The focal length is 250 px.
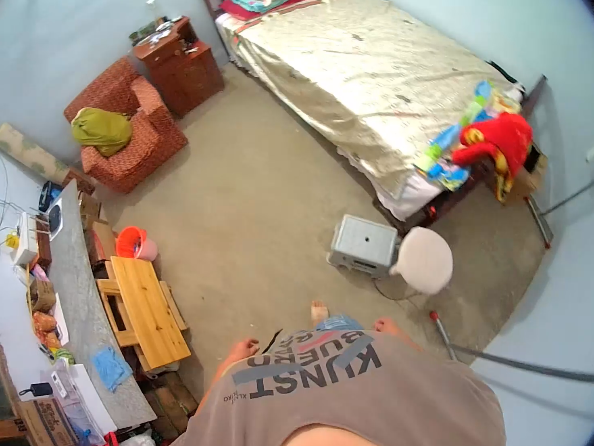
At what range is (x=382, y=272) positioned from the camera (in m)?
1.385

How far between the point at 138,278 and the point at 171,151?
42.15 inches

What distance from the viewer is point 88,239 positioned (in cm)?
126.8

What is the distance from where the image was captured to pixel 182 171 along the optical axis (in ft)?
6.054

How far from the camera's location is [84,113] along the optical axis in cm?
128.1

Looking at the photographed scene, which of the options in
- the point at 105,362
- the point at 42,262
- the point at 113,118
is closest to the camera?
the point at 105,362

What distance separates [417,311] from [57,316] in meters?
2.194

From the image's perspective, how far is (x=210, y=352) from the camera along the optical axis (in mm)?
1293

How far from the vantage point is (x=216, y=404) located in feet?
0.770

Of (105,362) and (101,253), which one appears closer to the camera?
(105,362)

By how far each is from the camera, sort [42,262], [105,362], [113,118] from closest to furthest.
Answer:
1. [105,362]
2. [42,262]
3. [113,118]

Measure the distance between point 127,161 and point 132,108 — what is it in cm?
50.2

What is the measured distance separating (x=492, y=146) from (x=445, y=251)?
0.552m

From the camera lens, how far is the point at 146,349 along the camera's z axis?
3.162ft

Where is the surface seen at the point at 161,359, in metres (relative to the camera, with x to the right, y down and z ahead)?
(-0.678, 0.705, 1.003)

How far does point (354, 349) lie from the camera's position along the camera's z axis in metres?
0.284

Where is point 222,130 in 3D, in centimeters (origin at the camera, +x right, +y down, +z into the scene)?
(-60.1, -77.3, 190.0)

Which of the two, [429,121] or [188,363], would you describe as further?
[188,363]

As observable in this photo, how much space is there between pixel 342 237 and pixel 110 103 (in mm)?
2142

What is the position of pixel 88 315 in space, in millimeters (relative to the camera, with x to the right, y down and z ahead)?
(-1036, 472, 861)

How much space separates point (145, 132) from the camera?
61.98 inches

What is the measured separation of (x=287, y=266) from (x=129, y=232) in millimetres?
1083
